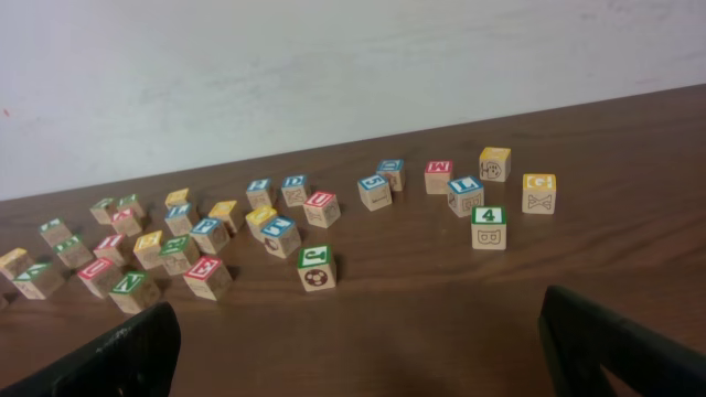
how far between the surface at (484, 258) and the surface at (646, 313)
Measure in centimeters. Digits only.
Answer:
12.0
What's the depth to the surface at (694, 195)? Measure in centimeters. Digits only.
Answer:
34.4
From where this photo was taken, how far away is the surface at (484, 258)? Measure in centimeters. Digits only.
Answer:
33.2
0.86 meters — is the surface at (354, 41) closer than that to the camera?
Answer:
yep
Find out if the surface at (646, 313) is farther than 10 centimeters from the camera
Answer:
yep
